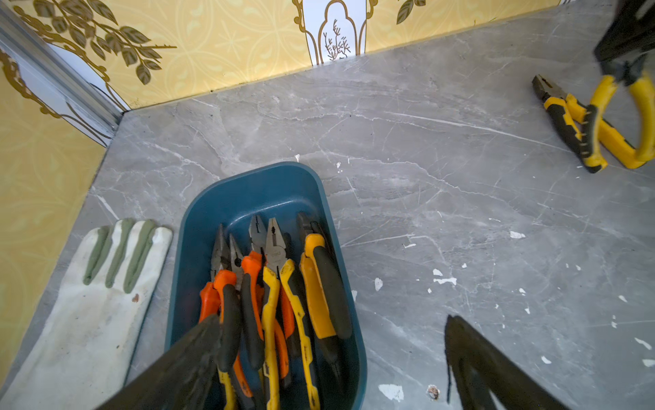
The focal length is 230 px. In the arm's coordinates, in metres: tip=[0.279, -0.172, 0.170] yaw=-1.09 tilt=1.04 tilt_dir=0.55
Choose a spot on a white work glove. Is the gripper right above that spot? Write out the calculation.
White work glove: at (73, 370)
Where the gripper would land: (343, 338)
Offset right in the picture ≈ -0.300 m
Offset up in the picture ≈ -0.024 m
Picture right, in the arm's axes = (cos(yaw), sin(yaw)) = (cos(-1.09), sin(-1.09)) = (0.462, -0.887)
Picture up, in the arm's axes = (-sin(yaw), cos(yaw)) = (0.887, 0.462)
Move = offset right × picture right + offset up × picture up = -0.300 × (0.462, -0.887) + (-0.024) × (0.887, 0.462) = (-0.160, 0.255) m
New position = tip + move = (0.279, -0.172) + (-0.160, 0.255) = (0.119, 0.083) m
Length of the move = √((-0.160)² + 0.255²) = 0.301 m
Lined up (within 0.02 m)? 0.301 ≥ 0.02, so no
